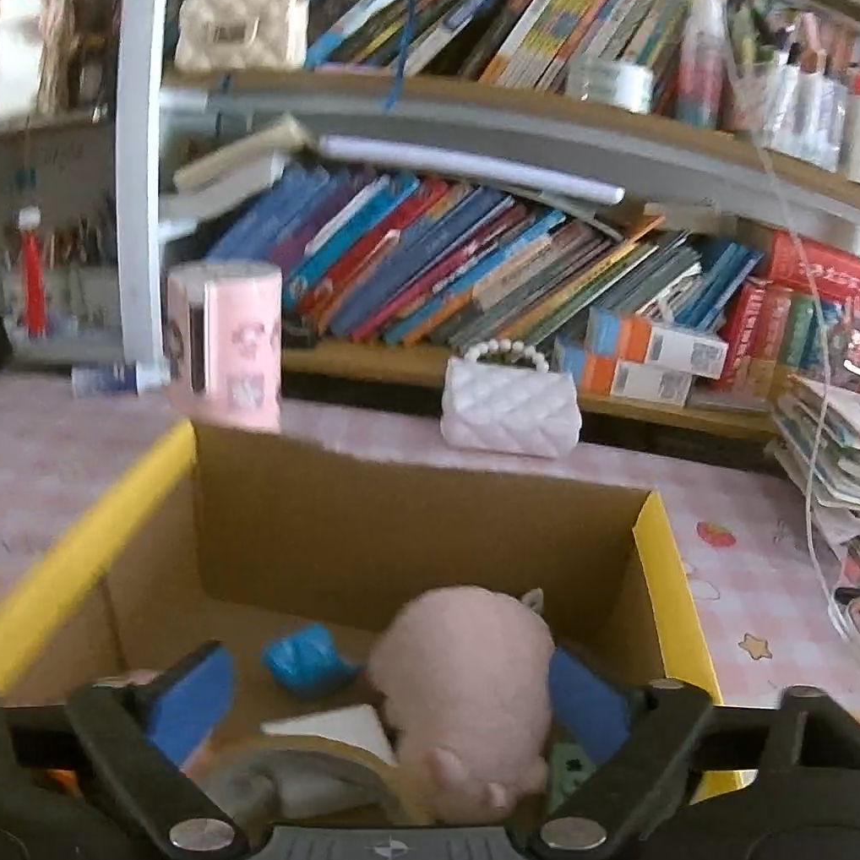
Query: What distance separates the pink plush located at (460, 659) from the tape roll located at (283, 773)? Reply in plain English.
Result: 8.5 cm
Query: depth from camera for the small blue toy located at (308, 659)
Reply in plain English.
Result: Looks like 29.2 cm.
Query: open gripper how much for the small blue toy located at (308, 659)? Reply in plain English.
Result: About 3.4 cm, judging by the image.
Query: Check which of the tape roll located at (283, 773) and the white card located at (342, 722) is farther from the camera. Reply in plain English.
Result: The more distant is the white card.
